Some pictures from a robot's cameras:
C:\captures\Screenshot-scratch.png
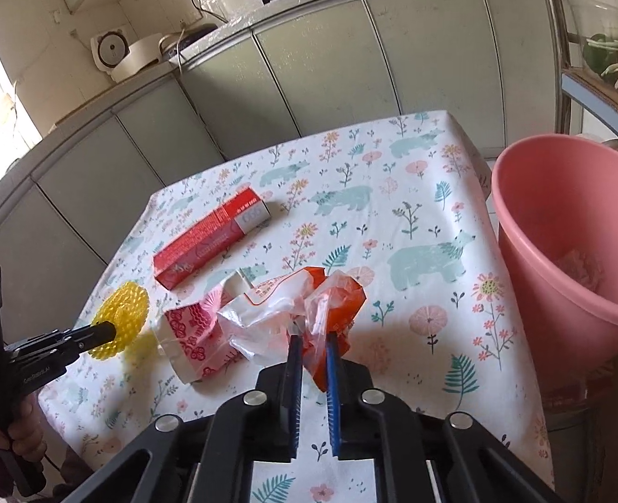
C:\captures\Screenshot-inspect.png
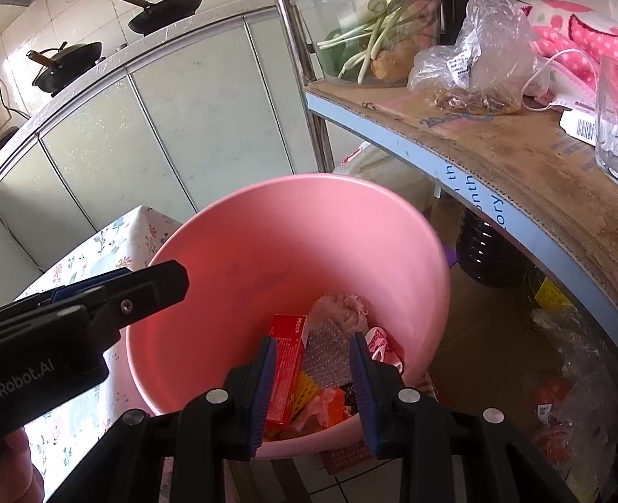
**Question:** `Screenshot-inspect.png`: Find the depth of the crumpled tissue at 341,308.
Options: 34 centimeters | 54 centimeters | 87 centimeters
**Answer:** 34 centimeters

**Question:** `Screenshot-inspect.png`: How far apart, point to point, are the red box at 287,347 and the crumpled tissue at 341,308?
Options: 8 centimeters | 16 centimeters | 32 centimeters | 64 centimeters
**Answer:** 8 centimeters

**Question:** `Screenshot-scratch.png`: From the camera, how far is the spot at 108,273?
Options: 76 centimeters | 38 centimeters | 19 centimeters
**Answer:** 38 centimeters

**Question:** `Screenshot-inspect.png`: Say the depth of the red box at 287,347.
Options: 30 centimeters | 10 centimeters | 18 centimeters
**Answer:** 30 centimeters

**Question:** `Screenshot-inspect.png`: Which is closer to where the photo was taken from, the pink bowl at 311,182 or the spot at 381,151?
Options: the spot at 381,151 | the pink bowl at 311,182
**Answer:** the pink bowl at 311,182

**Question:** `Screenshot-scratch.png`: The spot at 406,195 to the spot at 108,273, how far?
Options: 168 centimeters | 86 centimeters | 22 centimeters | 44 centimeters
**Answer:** 44 centimeters

